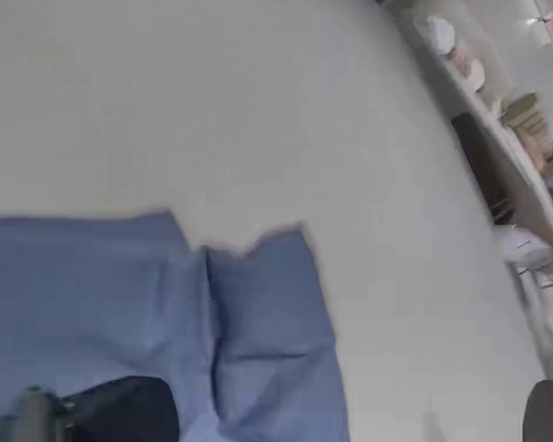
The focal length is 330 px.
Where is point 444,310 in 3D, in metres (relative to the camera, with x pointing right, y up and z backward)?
(0.203, -0.112, -0.365)

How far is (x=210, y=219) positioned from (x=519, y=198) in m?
1.920

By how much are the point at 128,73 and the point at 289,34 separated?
289 millimetres

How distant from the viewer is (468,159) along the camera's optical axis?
1604 millimetres

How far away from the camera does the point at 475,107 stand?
1.802 metres

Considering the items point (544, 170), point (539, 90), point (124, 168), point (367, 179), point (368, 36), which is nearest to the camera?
point (124, 168)

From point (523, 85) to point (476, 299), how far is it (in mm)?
4298

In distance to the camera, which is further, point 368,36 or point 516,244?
point 516,244

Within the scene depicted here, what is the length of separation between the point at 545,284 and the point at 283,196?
4.658m

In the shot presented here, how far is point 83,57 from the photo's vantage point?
0.203 metres

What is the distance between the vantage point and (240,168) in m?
0.260

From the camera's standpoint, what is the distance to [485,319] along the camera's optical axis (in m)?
0.434

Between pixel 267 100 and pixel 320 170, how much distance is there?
0.295ft

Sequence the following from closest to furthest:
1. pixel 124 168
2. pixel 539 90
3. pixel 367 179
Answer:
pixel 124 168, pixel 367 179, pixel 539 90

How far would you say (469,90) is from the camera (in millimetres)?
2256

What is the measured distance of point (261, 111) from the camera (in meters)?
0.309

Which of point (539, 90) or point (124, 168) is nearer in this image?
point (124, 168)

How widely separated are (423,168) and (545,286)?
419.1 centimetres

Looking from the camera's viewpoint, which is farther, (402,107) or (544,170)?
(544,170)

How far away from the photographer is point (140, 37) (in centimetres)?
24.7

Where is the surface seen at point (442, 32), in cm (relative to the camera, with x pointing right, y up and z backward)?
(127.9, 158.9, -223.0)

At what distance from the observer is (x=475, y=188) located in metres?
0.737

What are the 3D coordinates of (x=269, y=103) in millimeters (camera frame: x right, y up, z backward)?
(-10, 118, -325)
